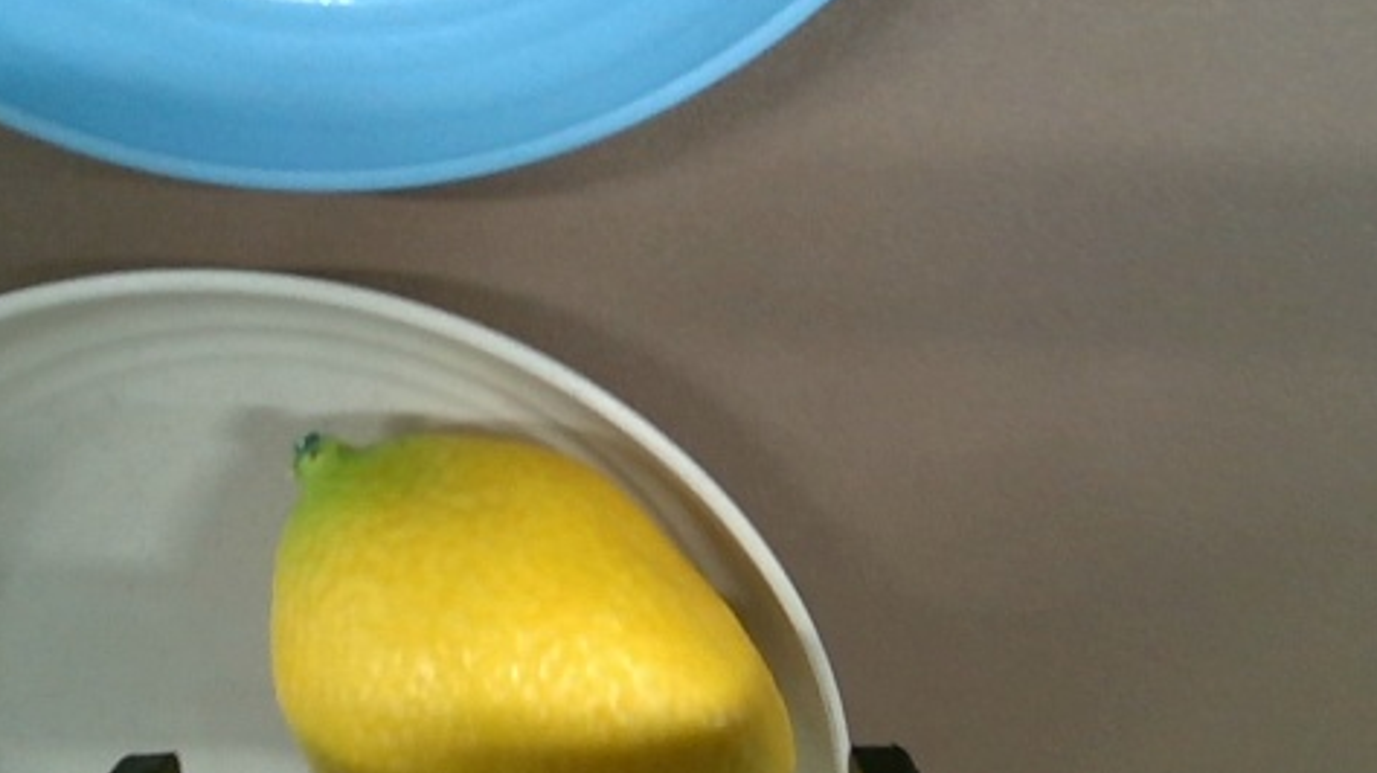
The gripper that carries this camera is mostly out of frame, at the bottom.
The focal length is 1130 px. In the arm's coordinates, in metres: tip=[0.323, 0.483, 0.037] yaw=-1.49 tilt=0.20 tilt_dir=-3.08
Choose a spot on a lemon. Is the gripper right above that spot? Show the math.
Lemon: at (533, 707)
Spot straight below the gripper: (520, 765)
Gap right in the picture ≈ 0.004 m
Gap up in the picture ≈ 0.020 m
Picture right, in the arm's axes = (cos(yaw), sin(yaw)) = (cos(-1.49), sin(-1.49)) = (0.081, -0.997)
Picture up, in the arm's axes = (-sin(yaw), cos(yaw)) = (0.997, 0.081)
Move = gap right · picture right + gap up · picture up = 0.004 · (0.081, -0.997) + 0.020 · (0.997, 0.081) = (0.020, -0.002) m
Target = tip + move = (0.323, 0.483) + (0.020, -0.002) = (0.343, 0.481) m
Length of the move = √(0.020² + (-0.002)²) = 0.02010 m
Lined up (within 0.02 m)? 0.02010 ≥ 0.02, so no
